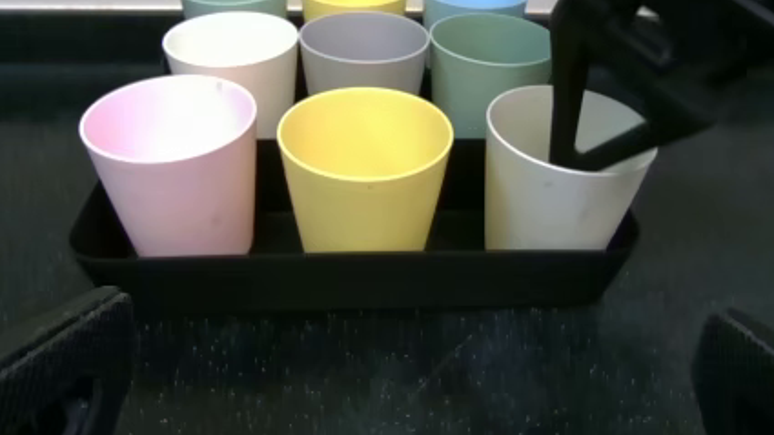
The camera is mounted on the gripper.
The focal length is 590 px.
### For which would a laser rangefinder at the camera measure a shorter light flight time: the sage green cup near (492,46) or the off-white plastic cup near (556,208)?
the off-white plastic cup

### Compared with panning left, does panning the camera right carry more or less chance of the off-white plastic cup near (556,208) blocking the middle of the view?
more

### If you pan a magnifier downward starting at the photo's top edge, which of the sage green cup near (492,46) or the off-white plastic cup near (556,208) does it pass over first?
the sage green cup

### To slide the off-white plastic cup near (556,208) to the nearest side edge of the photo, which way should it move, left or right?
right

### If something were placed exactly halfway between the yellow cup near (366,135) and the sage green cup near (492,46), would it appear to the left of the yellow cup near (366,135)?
no

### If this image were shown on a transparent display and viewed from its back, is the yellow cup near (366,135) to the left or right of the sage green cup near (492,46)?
right

